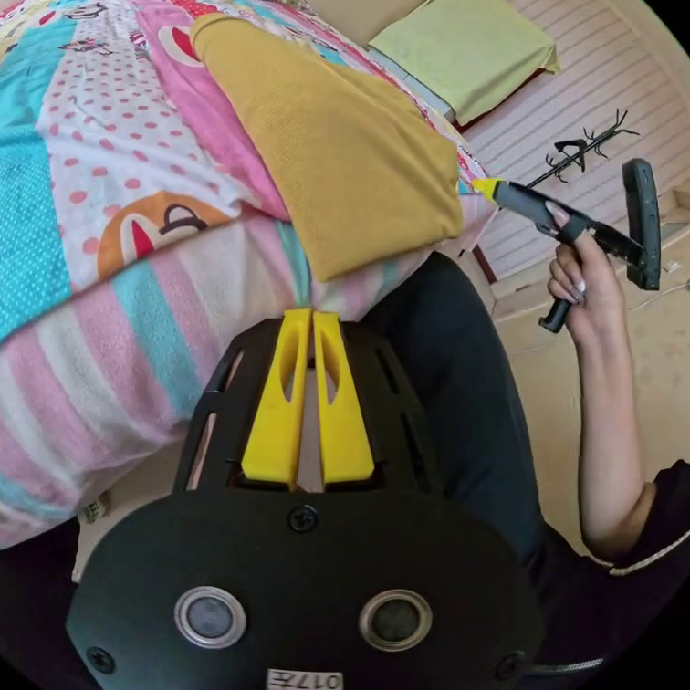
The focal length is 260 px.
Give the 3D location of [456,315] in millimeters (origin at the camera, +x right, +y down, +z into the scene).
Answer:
(148, -36, 322)

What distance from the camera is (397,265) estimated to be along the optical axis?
0.798 ft

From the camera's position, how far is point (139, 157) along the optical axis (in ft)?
0.296

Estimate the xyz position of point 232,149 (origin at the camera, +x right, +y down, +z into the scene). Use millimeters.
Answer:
(-80, -143, 142)

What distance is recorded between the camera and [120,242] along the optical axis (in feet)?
0.259

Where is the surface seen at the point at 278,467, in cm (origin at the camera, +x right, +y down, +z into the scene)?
(-1.7, 3.3, 6.4)

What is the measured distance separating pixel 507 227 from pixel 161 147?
286.2 centimetres

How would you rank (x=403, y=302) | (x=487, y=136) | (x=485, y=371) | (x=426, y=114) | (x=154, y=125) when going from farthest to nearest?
(x=487, y=136) > (x=426, y=114) > (x=403, y=302) > (x=485, y=371) > (x=154, y=125)

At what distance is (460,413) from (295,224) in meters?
0.267

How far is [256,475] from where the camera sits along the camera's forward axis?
6.2cm

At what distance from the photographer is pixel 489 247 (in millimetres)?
2368

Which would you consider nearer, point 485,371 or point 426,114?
point 485,371

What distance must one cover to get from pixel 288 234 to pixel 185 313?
8.5 cm

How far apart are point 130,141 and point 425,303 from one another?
35.4 centimetres

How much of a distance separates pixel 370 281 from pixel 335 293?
0.046m

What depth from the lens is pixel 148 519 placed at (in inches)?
1.61

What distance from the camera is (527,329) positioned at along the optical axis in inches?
54.83

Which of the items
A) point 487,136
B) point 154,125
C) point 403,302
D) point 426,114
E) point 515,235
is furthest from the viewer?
point 515,235

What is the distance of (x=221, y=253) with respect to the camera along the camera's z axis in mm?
118

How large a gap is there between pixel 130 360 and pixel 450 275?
1.256 feet

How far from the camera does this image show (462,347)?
306 millimetres

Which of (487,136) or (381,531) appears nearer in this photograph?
(381,531)

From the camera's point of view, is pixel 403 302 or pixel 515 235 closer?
pixel 403 302
